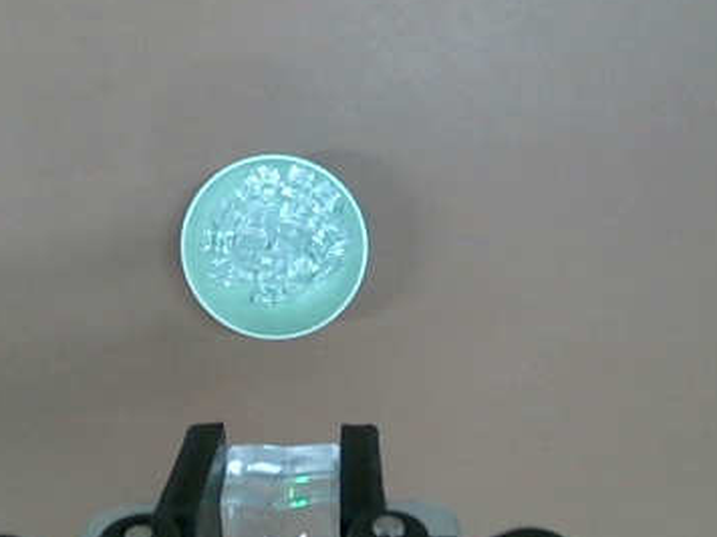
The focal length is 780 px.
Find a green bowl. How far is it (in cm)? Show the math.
Pixel: (192, 242)
Opposite edges: (180, 247), (369, 247)
Apparent size = 369 − 180 = 189 px
True size ≈ 13.8 cm
Distance = focal length × true size / apparent size = 780 × 13.8 / 189 = 57.0 cm
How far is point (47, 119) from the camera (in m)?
0.603
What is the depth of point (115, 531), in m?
0.117
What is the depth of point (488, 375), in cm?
61.9
